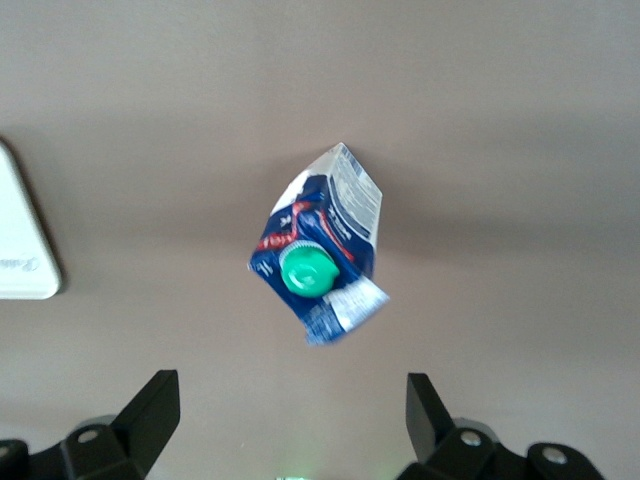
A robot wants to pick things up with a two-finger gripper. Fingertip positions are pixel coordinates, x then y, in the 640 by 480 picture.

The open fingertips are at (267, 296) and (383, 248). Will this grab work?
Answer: Yes

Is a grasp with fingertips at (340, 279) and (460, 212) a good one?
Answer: No

